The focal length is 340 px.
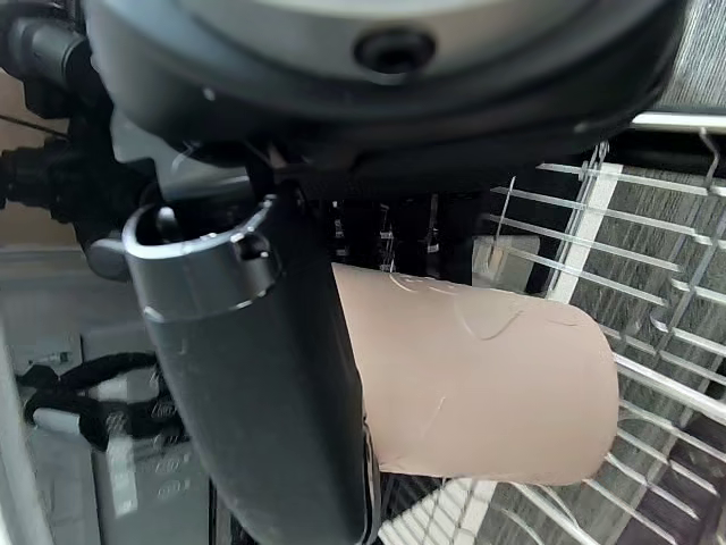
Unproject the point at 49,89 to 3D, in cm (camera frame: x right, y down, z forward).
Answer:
(-9.7, -6.0, 10.5)

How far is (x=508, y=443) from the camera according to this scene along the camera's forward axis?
0.366 ft

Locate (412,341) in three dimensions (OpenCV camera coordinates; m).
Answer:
(0.015, 0.017, 0.101)

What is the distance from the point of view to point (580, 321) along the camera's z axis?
121 millimetres

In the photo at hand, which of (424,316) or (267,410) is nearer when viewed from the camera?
(267,410)

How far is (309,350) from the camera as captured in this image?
0.207 feet

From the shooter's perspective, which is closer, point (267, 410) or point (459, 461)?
point (267, 410)

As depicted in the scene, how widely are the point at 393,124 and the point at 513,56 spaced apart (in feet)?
0.060

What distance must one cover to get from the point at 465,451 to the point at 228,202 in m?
0.099

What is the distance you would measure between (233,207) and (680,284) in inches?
13.41

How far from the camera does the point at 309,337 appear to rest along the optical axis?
0.207ft

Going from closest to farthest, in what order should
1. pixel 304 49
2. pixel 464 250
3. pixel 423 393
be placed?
pixel 304 49 → pixel 423 393 → pixel 464 250

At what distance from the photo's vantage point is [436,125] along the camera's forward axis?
0.176 ft

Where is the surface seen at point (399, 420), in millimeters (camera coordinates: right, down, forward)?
(11, 40, 98)

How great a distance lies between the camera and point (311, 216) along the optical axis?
66 millimetres

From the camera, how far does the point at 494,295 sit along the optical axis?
112mm

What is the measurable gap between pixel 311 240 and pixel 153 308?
29mm

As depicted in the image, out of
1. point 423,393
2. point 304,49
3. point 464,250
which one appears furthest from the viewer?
point 464,250

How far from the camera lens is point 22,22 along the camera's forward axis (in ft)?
0.312

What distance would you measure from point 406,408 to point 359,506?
2.8cm

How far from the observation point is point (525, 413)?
11.3 cm

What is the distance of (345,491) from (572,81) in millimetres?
88

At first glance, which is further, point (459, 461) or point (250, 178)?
point (459, 461)
